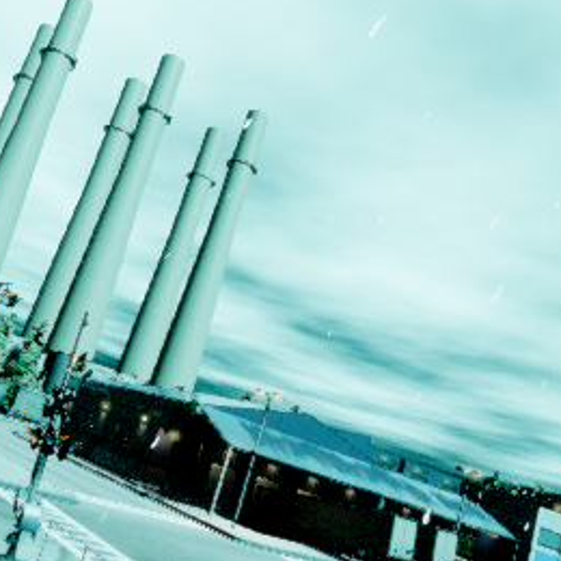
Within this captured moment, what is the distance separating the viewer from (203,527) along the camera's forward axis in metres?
44.8

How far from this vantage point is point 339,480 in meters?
58.3

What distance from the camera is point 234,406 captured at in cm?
5913

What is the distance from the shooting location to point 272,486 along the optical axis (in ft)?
202

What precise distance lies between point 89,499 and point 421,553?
25.5m

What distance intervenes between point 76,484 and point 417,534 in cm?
2549

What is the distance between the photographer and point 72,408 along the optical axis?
248 ft

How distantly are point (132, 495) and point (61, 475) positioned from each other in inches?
225

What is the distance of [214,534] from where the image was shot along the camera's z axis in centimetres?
4320

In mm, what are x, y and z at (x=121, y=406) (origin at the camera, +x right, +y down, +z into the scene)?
(-16140, 12873, 67293)

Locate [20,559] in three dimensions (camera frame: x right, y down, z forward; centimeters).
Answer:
(-761, 818, 1912)

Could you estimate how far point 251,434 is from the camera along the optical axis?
2232 inches

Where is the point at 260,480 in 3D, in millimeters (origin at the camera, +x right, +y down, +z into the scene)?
(-2144, 17961, 60852)

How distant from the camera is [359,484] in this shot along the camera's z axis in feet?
198

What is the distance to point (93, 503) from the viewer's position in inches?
1521
